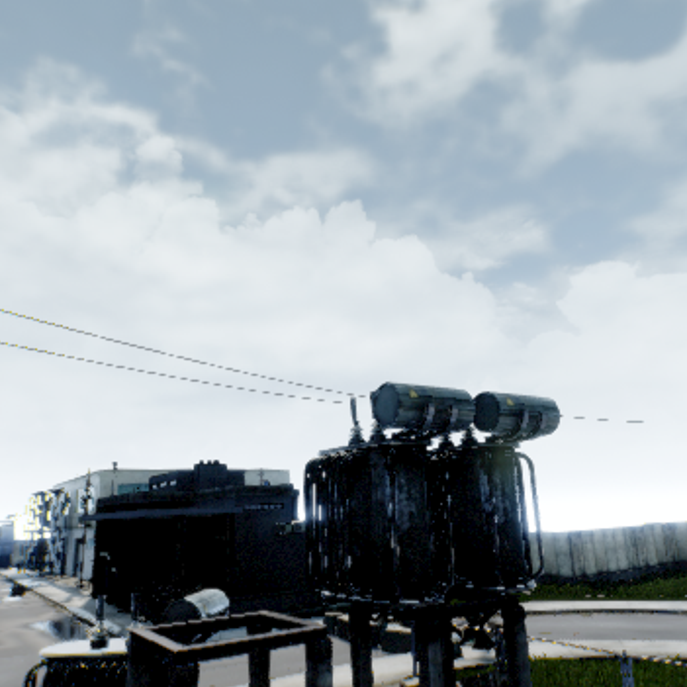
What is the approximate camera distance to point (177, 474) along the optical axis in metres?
44.3

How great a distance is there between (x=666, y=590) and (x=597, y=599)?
4491 millimetres

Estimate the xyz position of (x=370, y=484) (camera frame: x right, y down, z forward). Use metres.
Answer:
(0.53, 2.69, 11.56)

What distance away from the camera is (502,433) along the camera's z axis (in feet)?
40.4

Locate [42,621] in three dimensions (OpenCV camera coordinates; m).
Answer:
(-17.95, 16.93, 38.10)

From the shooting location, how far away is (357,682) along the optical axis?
12.3 metres

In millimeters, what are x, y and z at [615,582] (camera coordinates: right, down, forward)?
(18057, 16091, 40718)

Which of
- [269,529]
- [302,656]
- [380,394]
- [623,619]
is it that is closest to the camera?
[380,394]

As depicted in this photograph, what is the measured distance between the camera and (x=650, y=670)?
18.7 m

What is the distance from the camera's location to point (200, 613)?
39.6ft

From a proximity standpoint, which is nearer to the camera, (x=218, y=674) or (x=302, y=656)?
(x=218, y=674)

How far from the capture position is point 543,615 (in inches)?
1252

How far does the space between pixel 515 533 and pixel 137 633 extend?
7122 mm

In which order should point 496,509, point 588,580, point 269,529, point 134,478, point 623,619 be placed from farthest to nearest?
point 134,478
point 588,580
point 269,529
point 623,619
point 496,509

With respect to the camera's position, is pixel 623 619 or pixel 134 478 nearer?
pixel 623 619

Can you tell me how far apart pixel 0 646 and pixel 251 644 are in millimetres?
28190

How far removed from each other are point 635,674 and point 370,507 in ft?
44.4

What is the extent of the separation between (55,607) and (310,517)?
4017 cm

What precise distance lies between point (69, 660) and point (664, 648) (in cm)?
2073

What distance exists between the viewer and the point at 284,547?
3789cm

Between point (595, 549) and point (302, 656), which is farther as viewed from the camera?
point (595, 549)

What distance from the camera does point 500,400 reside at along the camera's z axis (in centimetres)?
1198

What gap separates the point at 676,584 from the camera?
3791 cm
